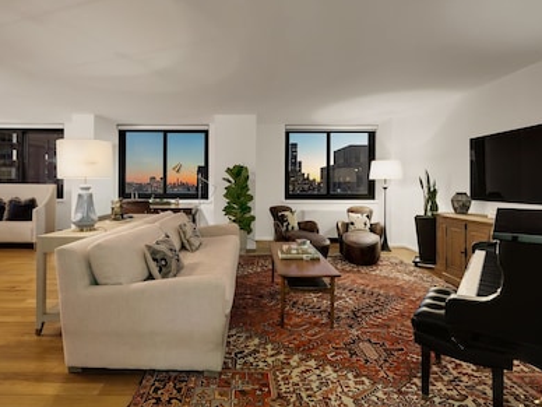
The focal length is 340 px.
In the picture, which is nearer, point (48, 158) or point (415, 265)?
point (415, 265)

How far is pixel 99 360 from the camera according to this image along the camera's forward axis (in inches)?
80.8

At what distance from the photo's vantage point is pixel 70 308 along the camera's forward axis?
2.02 metres

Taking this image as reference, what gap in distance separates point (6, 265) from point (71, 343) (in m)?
3.78

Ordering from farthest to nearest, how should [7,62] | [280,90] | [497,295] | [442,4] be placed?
[280,90]
[7,62]
[442,4]
[497,295]

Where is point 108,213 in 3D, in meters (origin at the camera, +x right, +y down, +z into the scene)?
(-3.38, 0.19, 6.78)

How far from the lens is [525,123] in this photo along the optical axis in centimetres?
402

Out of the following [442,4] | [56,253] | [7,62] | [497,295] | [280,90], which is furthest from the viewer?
[280,90]

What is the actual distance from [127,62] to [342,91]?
2824 mm

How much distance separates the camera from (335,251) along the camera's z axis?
640 cm

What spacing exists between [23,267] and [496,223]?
227 inches

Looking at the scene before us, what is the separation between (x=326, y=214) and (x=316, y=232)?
58.5 inches

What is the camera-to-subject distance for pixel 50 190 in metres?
6.24

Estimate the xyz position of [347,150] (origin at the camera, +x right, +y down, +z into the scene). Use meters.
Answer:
(1.59, -1.16, 7.49)

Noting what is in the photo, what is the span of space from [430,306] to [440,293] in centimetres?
28

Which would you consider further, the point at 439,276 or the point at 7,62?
the point at 439,276

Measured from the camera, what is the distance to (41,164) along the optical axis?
723cm

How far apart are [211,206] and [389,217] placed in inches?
141

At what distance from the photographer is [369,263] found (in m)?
5.17

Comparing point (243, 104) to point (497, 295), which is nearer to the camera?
point (497, 295)

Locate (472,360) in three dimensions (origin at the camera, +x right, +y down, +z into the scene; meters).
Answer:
(0.91, 0.71, 1.67)

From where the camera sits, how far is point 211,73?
3915mm

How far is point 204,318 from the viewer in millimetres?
2041
